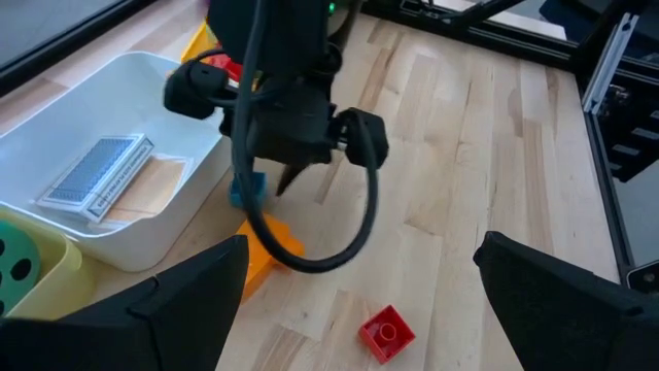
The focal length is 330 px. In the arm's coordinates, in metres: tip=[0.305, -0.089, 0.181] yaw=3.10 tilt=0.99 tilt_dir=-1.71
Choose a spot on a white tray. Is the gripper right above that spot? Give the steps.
White tray: at (110, 106)
Where the gripper would land: (313, 357)
Gap right in the image ≈ -0.223 m
Gap up in the image ≈ 0.224 m
Image right, in the arm's axes = (cos(yaw), sin(yaw)) = (cos(3.10), sin(3.10)) = (-0.999, 0.042)
Image up, in the arm's axes = (-sin(yaw), cos(yaw)) = (-0.042, -0.999)
Move = gap right * image right + gap up * image up = -0.223 * (-0.999, 0.042) + 0.224 * (-0.042, -0.999) = (0.213, -0.233) m
Goal = tip + move = (0.305, -0.089) + (0.213, -0.233) = (0.518, -0.322) m
Length of the move = sqrt(0.213^2 + (-0.233)^2) = 0.316 m
Lined up (within 0.02 m)? 0.316 >= 0.02, so no
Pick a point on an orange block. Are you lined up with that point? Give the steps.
Orange block: at (262, 262)
Where the gripper would land: (313, 357)
Gap right in the image ≈ -0.048 m
Gap up in the image ≈ 0.067 m
Image right, in the arm's axes = (cos(yaw), sin(yaw)) = (cos(3.10), sin(3.10)) = (-0.999, 0.042)
Image up, in the arm's axes = (-sin(yaw), cos(yaw)) = (-0.042, -0.999)
Move = gap right * image right + gap up * image up = -0.048 * (-0.999, 0.042) + 0.067 * (-0.042, -0.999) = (0.045, -0.069) m
Goal = tip + move = (0.305, -0.089) + (0.045, -0.069) = (0.350, -0.158) m
Length of the move = sqrt(0.045^2 + (-0.069)^2) = 0.082 m
Lined up (within 0.02 m)? 0.082 >= 0.02, so no
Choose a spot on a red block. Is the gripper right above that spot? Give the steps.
Red block: at (385, 333)
Where the gripper would land: (313, 357)
Gap right in the image ≈ 0.058 m
Gap up in the image ≈ 0.017 m
Image right, in the arm's axes = (cos(yaw), sin(yaw)) = (cos(3.10), sin(3.10)) = (-0.999, 0.042)
Image up, in the arm's axes = (-sin(yaw), cos(yaw)) = (-0.042, -0.999)
Move = gap right * image right + gap up * image up = 0.058 * (-0.999, 0.042) + 0.017 * (-0.042, -0.999) = (-0.059, -0.015) m
Goal = tip + move = (0.305, -0.089) + (-0.059, -0.015) = (0.246, -0.104) m
Length of the move = sqrt((-0.059)^2 + (-0.015)^2) = 0.061 m
Lined up (within 0.02 m)? 0.061 >= 0.02, so no
